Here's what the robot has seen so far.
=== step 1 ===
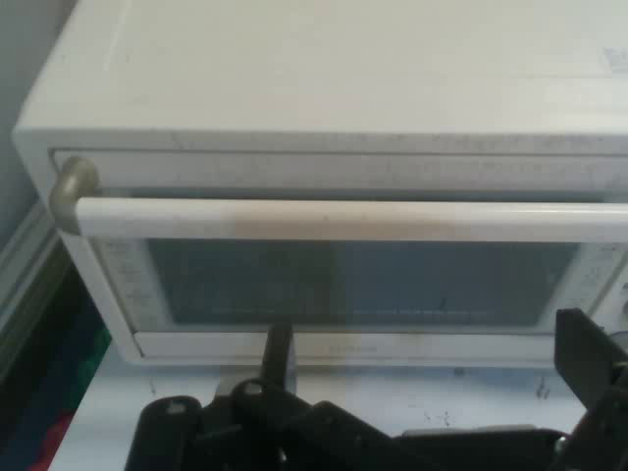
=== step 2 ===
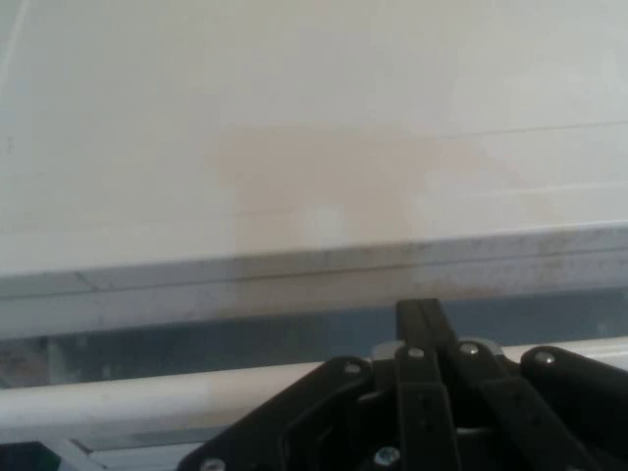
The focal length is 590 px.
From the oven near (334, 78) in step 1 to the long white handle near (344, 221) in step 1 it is 10.6 cm.
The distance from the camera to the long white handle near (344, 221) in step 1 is 33.7 cm.
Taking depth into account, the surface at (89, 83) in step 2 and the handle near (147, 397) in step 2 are 16.1 cm apart.
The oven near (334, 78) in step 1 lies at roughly 38.7 cm from the camera.
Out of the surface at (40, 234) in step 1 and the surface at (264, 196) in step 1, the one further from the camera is the surface at (40, 234) in step 1.
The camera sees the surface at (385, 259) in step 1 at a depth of 44.4 cm.
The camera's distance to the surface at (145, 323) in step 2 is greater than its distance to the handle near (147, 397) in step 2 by 4.4 cm.
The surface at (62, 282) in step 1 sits 70.2 cm from the camera.
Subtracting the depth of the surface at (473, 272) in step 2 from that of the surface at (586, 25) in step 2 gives 5.5 cm.
